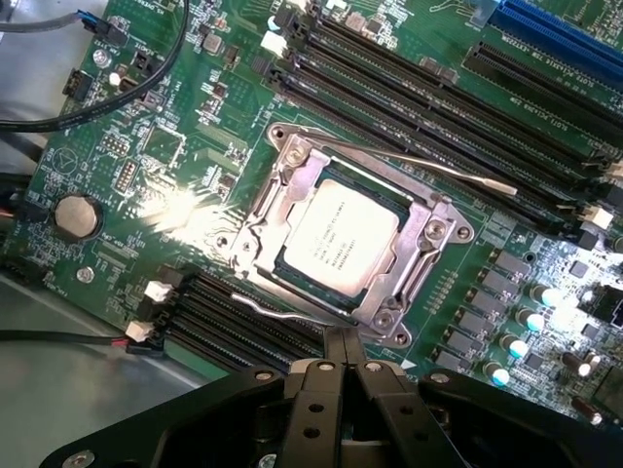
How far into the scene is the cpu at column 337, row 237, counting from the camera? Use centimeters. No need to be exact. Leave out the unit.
17
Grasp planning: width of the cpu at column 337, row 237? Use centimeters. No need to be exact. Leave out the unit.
4
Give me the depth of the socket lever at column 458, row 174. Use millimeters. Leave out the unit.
165
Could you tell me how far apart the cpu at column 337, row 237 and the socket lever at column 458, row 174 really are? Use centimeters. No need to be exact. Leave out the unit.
6
